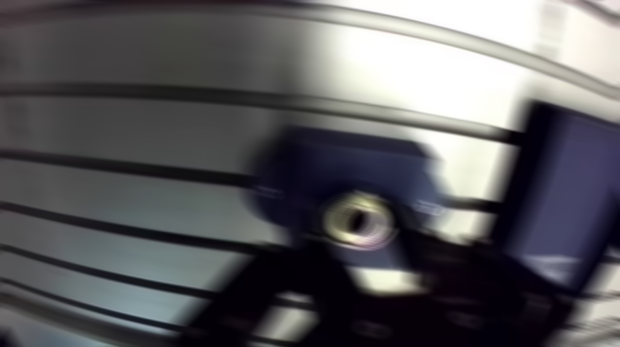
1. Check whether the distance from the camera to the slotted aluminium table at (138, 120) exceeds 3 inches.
Yep
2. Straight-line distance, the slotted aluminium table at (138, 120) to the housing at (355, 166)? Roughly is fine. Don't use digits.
Five inches
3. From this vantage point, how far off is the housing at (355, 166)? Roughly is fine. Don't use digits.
Seven inches
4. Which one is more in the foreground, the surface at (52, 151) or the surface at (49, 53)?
The surface at (49, 53)
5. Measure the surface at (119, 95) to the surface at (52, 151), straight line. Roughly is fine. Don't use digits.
Three inches
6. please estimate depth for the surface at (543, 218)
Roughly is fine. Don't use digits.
Eight inches
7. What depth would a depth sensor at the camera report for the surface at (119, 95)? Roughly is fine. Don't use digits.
Seven inches
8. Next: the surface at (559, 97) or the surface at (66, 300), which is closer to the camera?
The surface at (559, 97)
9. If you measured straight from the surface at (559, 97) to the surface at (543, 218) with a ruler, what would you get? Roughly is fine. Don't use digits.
Three inches
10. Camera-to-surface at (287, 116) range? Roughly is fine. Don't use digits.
Eight inches
